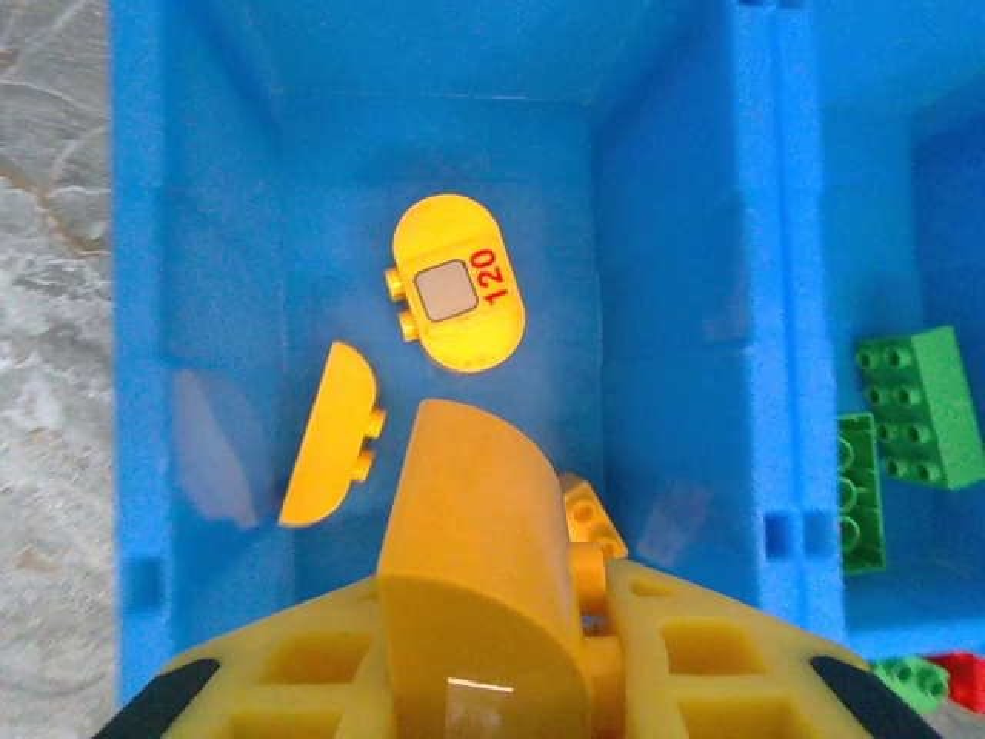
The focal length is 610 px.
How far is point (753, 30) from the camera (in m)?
0.146
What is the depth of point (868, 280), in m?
0.270
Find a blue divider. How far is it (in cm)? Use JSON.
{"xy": [770, 308], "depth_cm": 14.4}
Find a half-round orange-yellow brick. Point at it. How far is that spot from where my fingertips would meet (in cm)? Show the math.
Where the fingertips would meet: pixel (508, 597), depth ≈ 9.3 cm
Half-round orange-yellow brick: pixel (331, 438), depth ≈ 20.3 cm
Forward = object depth - fingertip depth = 20.3 - 9.3 = 11.0 cm
Right of the fingertips ≈ -5.8 cm
Down from the fingertips ≈ -1.2 cm
Straight-line distance = √(forward² + right² + down²) = √(11.0² + (-5.8)² + (-1.2)²) = 12.5 cm
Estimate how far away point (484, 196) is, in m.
0.246
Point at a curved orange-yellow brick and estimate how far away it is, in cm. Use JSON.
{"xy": [468, 555], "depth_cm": 5.9}
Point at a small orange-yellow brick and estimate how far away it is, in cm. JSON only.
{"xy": [594, 521], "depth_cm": 21.9}
